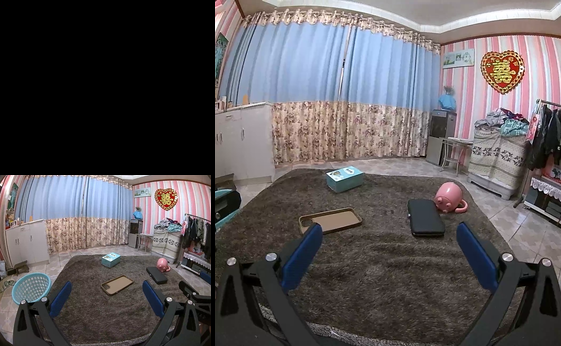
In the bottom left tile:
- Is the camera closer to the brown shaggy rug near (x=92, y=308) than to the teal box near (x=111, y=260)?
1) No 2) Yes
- 2) Yes
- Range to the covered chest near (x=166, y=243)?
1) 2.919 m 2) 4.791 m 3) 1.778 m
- 3) 1.778 m
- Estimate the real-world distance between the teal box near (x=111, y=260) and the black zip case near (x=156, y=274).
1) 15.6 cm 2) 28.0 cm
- 2) 28.0 cm
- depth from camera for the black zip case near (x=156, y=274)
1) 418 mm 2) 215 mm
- 1) 418 mm
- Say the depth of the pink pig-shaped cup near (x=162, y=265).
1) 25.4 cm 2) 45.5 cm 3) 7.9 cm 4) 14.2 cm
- 2) 45.5 cm
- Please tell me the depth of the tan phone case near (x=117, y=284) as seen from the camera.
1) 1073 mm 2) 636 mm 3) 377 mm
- 3) 377 mm
